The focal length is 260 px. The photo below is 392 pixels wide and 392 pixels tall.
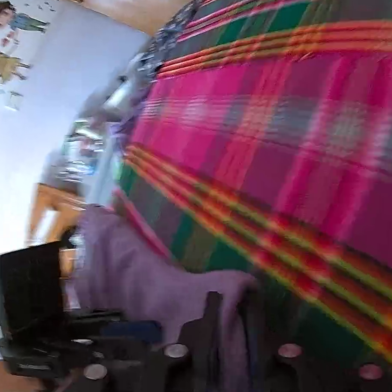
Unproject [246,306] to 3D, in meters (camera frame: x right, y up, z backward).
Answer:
(0.020, -0.045, -0.098)

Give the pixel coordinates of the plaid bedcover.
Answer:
[387,152]

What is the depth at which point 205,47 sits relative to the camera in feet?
0.88

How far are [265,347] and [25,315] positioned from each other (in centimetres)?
21.5

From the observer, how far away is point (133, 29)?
1385mm

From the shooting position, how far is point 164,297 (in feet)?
0.53

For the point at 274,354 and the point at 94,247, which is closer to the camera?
the point at 274,354

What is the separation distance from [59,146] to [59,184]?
9.10 inches

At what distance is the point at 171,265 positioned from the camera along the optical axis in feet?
0.61

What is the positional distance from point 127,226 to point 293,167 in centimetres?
18.8

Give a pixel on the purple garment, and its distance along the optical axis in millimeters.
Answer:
(159, 290), 169 millimeters

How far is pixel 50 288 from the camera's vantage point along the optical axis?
219mm

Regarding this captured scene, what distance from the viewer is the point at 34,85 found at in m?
1.22

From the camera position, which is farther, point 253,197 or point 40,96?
point 40,96

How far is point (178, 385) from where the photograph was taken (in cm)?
6.3

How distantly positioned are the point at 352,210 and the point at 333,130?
4.2cm

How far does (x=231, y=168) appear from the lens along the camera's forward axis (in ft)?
0.56

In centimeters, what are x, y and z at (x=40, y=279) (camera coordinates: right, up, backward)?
(-15.1, -7.2, -21.1)

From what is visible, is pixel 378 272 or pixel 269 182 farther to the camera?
pixel 269 182
